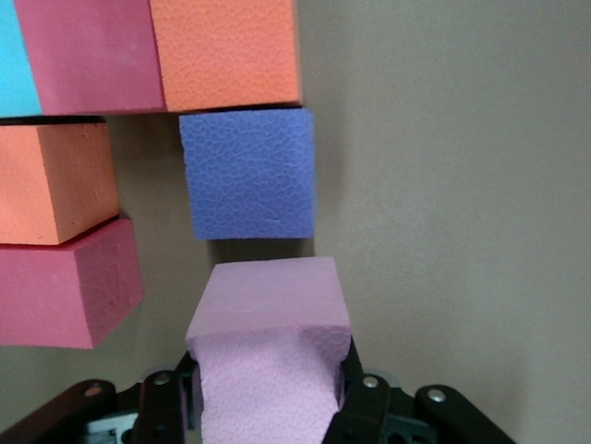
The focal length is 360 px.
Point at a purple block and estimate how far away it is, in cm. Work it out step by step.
Location: (248, 174)
Edge pixels: (185, 177), (314, 172)
Size in the image = √((314 - 185)² + (177 - 172)²) = 129 px
True size ≈ 6.0 cm
Distance = focal length · true size / size in the image = 360 · 6.0 / 129 = 16.7 cm
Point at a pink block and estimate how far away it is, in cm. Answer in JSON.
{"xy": [267, 356], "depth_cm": 12.5}
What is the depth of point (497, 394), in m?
0.258
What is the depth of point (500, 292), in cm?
23.6
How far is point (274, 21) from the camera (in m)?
0.145
